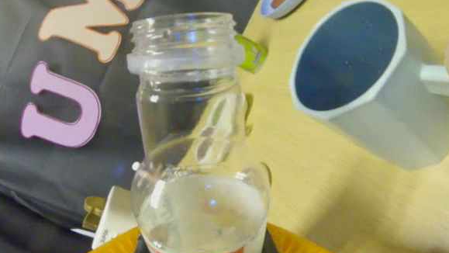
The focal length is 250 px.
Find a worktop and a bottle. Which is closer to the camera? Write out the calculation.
Worktop: at (392, 202), depth ≈ 15.6 cm
Bottle: at (198, 164), depth ≈ 9.1 cm
Depths: 9.1 < 15.6
Closer to the camera: bottle
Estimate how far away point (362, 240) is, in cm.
16.1
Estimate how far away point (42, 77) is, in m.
0.710
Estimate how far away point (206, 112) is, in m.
0.086
